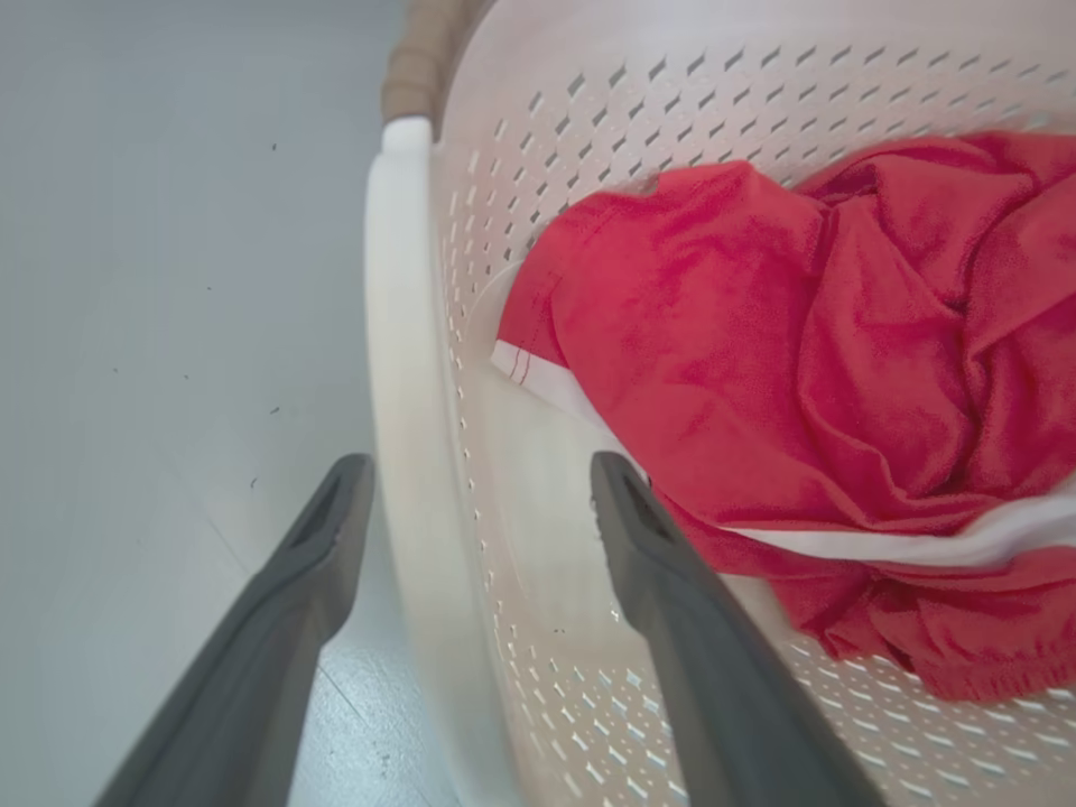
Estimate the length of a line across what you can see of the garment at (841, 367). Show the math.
True size ≈ 19.1 cm
Edges: (840, 656), (843, 162)
Size in pixels = sqrt((843 - 840)^2 + (656 - 162)^2) = 494 px
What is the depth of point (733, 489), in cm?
20.2
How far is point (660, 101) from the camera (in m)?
0.17
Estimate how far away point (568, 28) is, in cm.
12.9
